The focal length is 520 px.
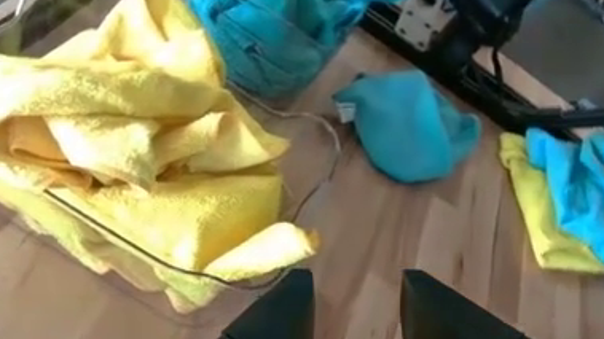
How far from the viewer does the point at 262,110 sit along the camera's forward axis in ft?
1.780

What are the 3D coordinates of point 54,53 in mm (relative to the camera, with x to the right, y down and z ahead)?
(-181, -85, 389)

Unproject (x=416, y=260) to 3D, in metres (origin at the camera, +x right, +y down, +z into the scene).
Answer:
(0.117, 0.093, 0.518)

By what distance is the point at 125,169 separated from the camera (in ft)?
0.936

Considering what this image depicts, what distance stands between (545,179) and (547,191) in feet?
0.070

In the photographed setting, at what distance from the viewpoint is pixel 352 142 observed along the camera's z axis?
576mm

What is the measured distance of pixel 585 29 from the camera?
10.997 feet

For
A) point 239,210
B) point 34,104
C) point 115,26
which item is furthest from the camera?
point 115,26

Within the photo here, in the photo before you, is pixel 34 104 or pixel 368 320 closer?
pixel 34 104

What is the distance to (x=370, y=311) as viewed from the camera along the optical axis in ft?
1.504

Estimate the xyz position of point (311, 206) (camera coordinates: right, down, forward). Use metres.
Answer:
(0.010, 0.036, 0.499)

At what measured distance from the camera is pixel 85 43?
0.387m

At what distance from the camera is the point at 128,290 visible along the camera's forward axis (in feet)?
1.237

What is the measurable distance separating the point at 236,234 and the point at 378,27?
1.554 ft

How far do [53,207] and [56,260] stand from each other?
0.212 ft

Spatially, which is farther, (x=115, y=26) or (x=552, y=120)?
(x=552, y=120)

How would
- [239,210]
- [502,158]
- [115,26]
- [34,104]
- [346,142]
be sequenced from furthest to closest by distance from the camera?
[502,158]
[346,142]
[115,26]
[239,210]
[34,104]

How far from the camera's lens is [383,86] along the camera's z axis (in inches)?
22.79

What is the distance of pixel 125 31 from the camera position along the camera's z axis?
0.398 meters

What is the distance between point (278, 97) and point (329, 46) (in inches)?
2.92

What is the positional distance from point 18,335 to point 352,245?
0.939 ft

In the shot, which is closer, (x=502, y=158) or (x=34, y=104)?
(x=34, y=104)

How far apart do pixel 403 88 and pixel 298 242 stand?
0.331 meters
